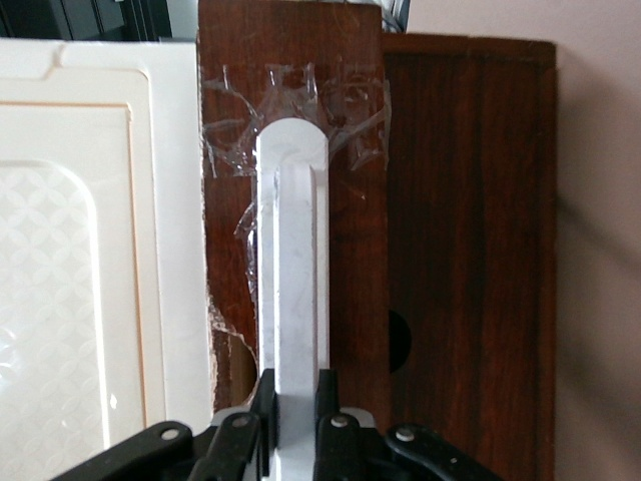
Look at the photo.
From pixel 151,233 to the white handle located at 293,252 it is 12.4 cm.
Of pixel 186,463 and the white handle located at 293,252, the one sitting further away is the white handle located at 293,252.
The distance between the lens and pixel 437,92 is 21.9 cm.
The z-distance from the camera to pixel 190,68 is 21.6 cm.
